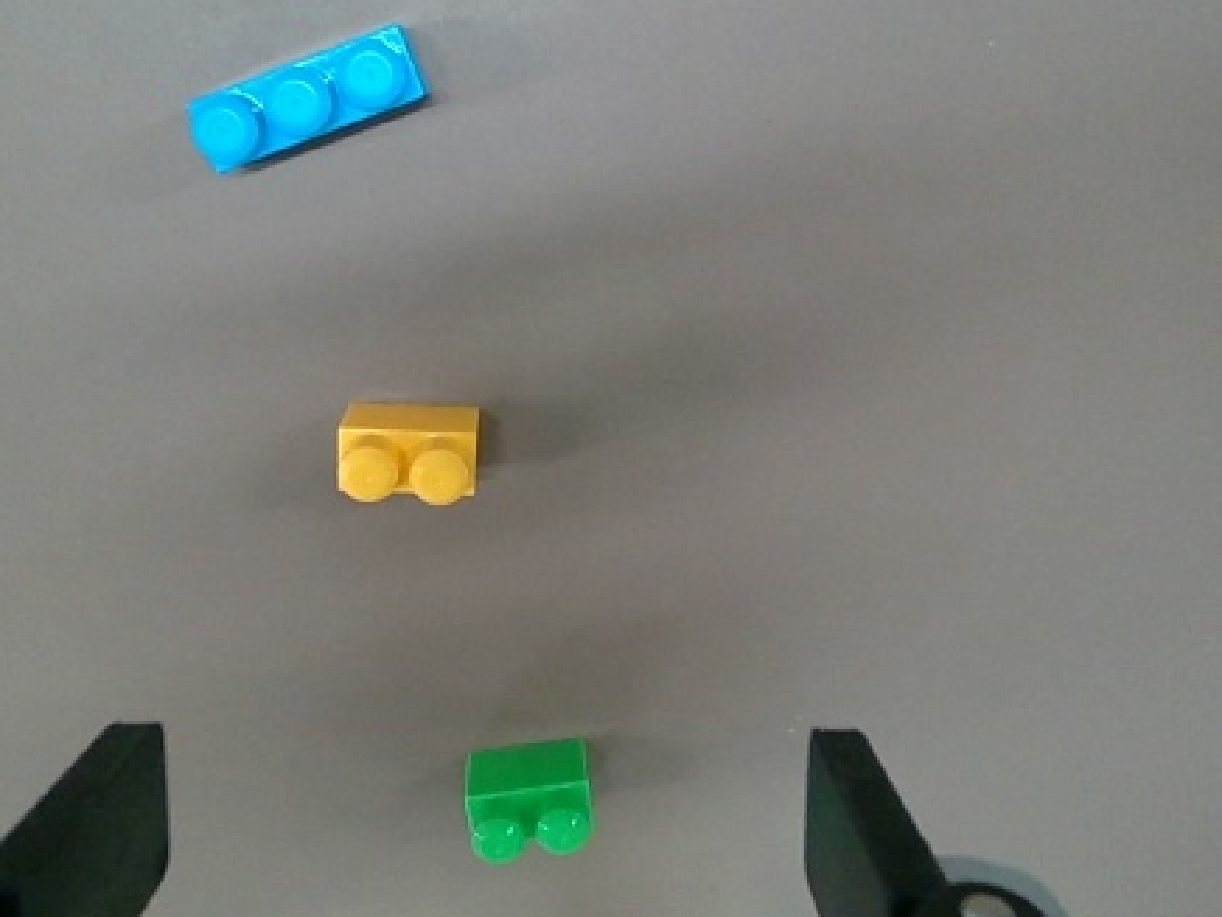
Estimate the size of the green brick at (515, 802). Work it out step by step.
Actual span ≈ 6.1 cm
Edge pixels: (466, 809), (588, 793)
Span in the image = sqrt((588 - 466)^2 + (809 - 793)^2) = 123 px
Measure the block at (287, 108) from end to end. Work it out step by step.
Actual span ≈ 9.3 cm
Edge pixels: (198, 142), (413, 62)
Span in the image = sqrt((413 - 198)^2 + (142 - 62)^2) = 229 px
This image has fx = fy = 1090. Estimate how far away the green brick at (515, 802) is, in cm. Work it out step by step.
Depth = focal length * actual span / span in the image = 1090 * 6.1 / 123 = 54.1 cm
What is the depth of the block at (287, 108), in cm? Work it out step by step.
Depth = focal length * actual span / span in the image = 1090 * 9.3 / 229 = 44.3 cm
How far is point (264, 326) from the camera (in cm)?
51.1
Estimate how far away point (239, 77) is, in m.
0.480
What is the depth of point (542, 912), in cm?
61.1
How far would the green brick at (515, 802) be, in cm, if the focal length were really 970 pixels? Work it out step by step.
Depth = focal length * actual span / span in the image = 970 * 6.1 / 123 = 48.1 cm
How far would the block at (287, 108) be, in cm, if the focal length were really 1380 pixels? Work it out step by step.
Depth = focal length * actual span / span in the image = 1380 * 9.3 / 229 = 56.0 cm
